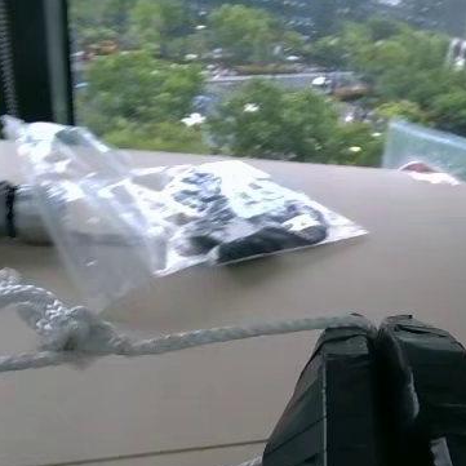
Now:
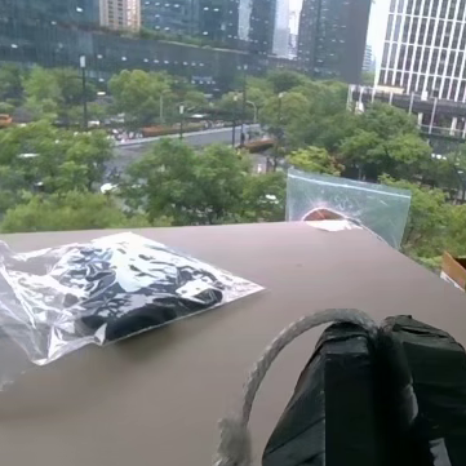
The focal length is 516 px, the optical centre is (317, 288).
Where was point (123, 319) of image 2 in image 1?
[235, 243]
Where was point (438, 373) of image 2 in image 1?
on the gripper
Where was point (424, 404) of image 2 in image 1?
on the gripper
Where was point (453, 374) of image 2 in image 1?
on the gripper
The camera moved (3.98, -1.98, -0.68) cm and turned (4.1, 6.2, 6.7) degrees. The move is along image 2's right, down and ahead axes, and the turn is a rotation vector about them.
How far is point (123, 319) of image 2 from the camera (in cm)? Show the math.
In image 1: (235, 243)
Lens distortion: small
Corrected for the turn = (235, 243) rotated by (-4.1, -6.2, -6.7) degrees = (174, 293)
Shift in x = 174 - 123 = 51 px
Pixels from centre = 174 - 317 = -143 px
Depth = (focal length * move right - pixels from centre * move ahead) / shift = (516 * 3.98 - (-143) * (-0.68)) / 51 = (2053.68 - 97.24) / 51 = 1956.44 / 51 = 38.4 cm
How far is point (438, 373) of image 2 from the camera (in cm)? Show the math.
In image 1: it moves with the camera, so can't triangulate
Estimated depth ≈ 7.2 cm
